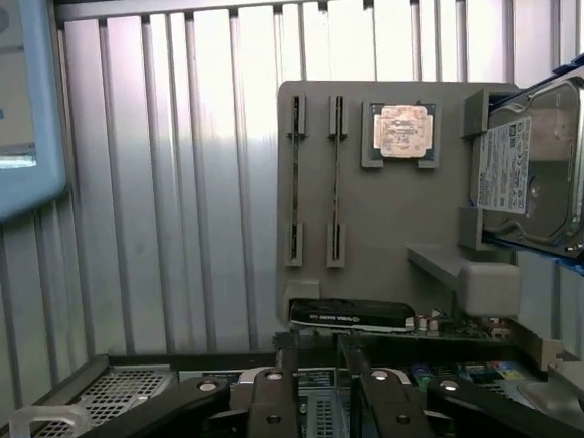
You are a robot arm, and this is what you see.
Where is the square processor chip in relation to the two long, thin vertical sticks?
The chip is to the right of the two sticks on the grey board.
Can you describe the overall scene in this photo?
The photo shows a workspace with computer parts in front of a ribbed, silvery metal wall. A grey upright board holds several components, with a hard drive at the right and part of a light blue frame at the left. Dark gripper parts reach in from the bottom edge, above what looks like circuit boards and a perforated metal panel.
Does the point at (147, 350) sit beyond the 800 millimetres mark from the camera?
no
What's the range from the camera to the blue-framed screen at (7, 94) in mm?
336 millimetres
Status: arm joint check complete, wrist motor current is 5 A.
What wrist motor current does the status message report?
5 A
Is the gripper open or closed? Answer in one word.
Open
